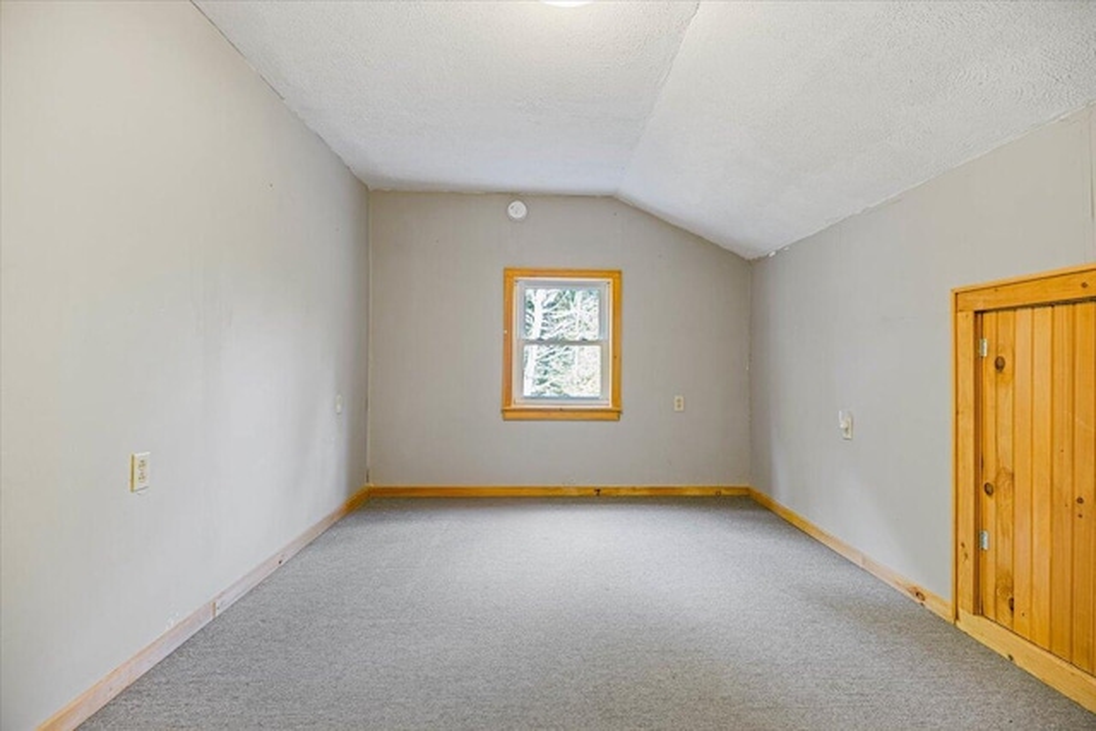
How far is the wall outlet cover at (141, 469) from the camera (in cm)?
212.7
